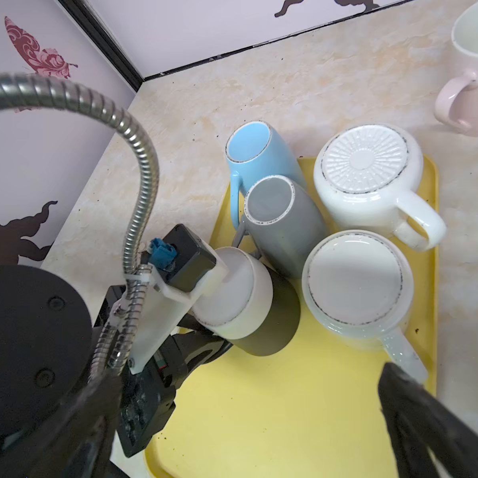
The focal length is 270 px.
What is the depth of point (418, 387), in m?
0.08
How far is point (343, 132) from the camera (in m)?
0.26
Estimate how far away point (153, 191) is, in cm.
11.6
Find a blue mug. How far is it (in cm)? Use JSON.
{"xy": [253, 152], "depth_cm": 29.2}
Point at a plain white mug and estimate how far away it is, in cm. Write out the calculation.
Location: (357, 285)
Edge pixels: (354, 338), (403, 255)
Apparent size = sqrt((403 - 354)^2 + (338 - 255)^2) = 96 px
True size: about 6.9 cm
Depth = focal length * true size / apparent size = 270 * 6.9 / 96 = 19.4 cm
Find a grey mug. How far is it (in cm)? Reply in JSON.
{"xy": [278, 219], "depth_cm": 23.7}
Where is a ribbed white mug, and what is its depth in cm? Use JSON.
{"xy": [365, 169], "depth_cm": 23.9}
